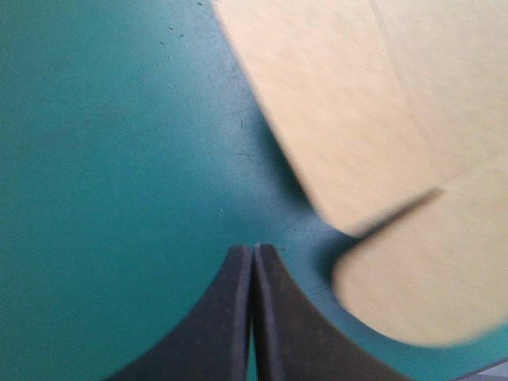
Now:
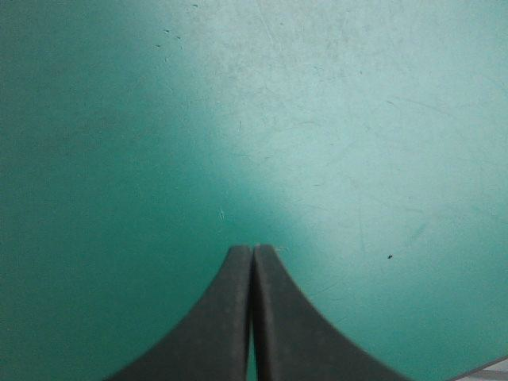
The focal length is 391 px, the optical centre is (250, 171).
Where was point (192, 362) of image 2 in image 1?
on the gripper
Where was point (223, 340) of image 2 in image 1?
on the gripper
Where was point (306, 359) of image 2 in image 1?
on the gripper
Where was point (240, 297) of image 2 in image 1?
on the gripper
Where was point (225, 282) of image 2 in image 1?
on the gripper
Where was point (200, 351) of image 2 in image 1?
on the gripper
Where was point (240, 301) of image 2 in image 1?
on the gripper
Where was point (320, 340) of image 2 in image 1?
on the gripper
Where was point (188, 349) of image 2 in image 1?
on the gripper
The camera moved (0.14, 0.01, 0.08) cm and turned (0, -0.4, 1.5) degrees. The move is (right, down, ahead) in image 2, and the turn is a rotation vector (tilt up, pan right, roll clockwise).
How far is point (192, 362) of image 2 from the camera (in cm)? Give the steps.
Same point in image 1: it moves with the camera, so can't triangulate
Depth by eye ≈ 6.2 cm
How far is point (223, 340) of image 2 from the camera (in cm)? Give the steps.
Same point in image 1: it moves with the camera, so can't triangulate
Depth by eye ≈ 6.9 cm
